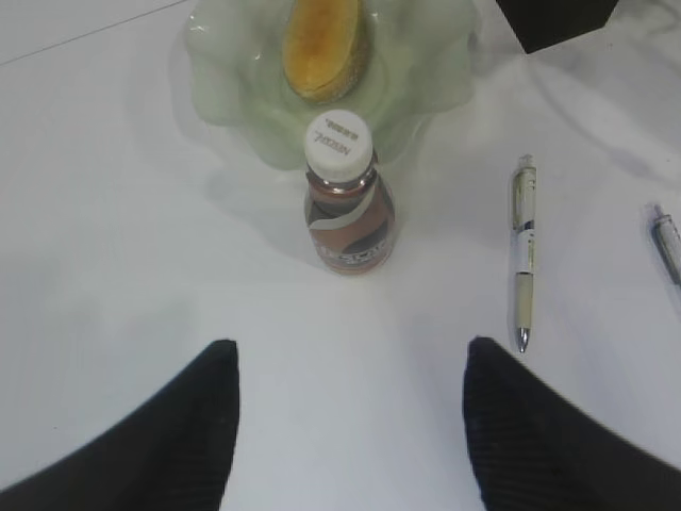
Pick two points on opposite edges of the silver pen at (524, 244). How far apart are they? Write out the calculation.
True span ≈ 15.0 cm
Opposite edges: (524, 157), (524, 351)
Span in pixels = 351 - 157 = 194 px
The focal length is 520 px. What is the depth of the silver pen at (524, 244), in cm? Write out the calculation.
Distance from the camera = focal length × true span / span in pixels = 520 × 15.0 / 194 = 40.2 cm
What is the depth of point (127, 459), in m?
0.07
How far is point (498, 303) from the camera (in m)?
0.38
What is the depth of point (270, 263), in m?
0.40
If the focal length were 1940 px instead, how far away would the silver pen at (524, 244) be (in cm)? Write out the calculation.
Distance from the camera = focal length × true span / span in pixels = 1940 × 15.0 / 194 = 150.0 cm
